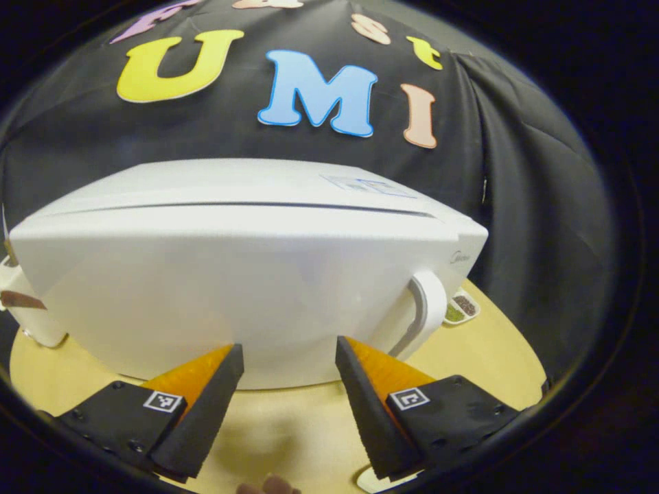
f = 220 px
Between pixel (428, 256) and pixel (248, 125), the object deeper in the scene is pixel (248, 125).
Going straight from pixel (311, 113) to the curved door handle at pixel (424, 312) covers 65.1cm.
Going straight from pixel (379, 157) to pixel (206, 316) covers 74.0cm.
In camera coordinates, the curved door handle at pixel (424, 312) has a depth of 14.1cm.
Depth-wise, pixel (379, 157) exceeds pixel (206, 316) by 56.6cm.
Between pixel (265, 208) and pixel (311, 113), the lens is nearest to pixel (265, 208).
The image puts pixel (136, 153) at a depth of 35.4cm.
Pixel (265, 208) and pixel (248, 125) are 54.4cm apart.
